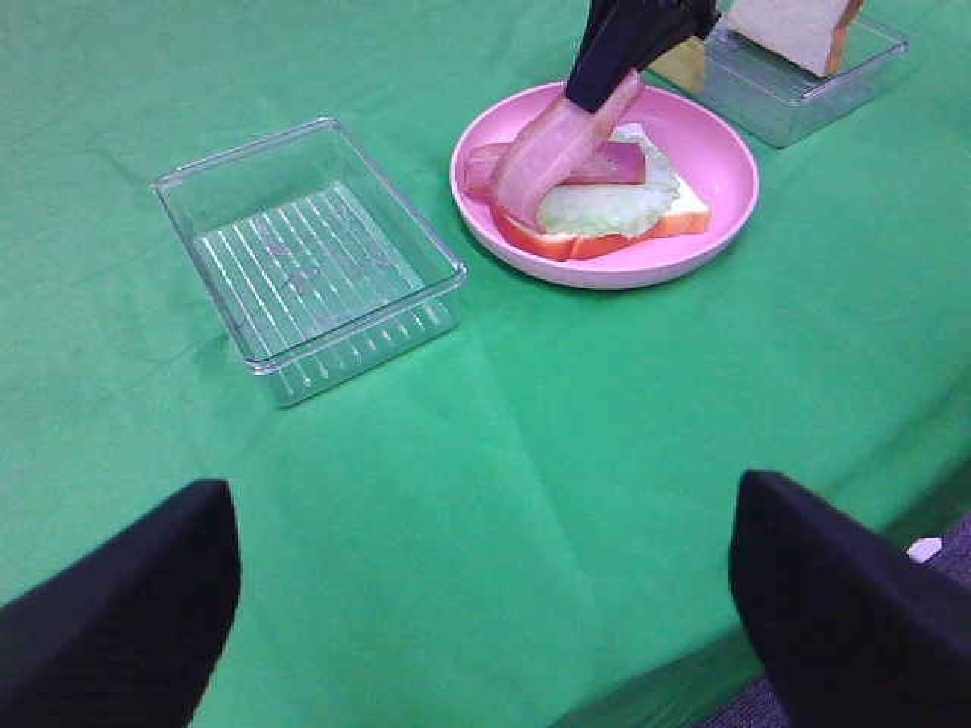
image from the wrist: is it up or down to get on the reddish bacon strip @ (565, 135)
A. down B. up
B.
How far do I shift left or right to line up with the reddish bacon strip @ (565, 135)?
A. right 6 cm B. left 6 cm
A.
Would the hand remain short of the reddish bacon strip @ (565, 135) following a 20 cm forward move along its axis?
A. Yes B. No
A.
